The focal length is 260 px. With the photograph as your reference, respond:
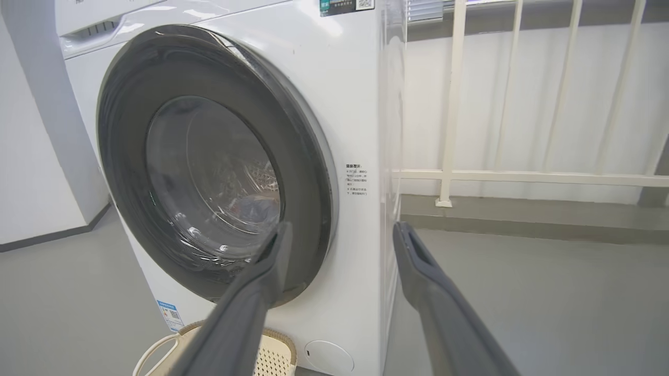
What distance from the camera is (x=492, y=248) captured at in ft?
3.12

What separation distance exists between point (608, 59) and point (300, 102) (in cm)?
121.2

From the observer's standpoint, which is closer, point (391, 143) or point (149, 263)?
point (391, 143)

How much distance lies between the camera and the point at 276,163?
1.200 ft

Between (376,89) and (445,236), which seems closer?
(376,89)

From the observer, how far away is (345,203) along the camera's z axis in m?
0.38

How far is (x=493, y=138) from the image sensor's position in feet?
3.50

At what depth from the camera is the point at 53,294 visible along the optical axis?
0.81 m

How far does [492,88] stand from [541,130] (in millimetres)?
257

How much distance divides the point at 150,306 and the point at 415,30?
1.34m

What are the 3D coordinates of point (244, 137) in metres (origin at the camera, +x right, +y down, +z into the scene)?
(-0.156, -0.089, 0.434)

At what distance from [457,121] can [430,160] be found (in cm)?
19.2

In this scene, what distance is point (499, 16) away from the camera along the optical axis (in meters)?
0.93

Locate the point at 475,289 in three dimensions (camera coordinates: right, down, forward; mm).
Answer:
(421, 301, 763)

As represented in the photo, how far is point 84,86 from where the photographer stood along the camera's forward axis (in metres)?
0.44

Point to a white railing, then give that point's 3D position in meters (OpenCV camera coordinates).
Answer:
[449,105], at (0.447, -0.331, 0.996)

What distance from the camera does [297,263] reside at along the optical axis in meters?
0.39

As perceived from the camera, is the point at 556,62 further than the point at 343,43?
Yes
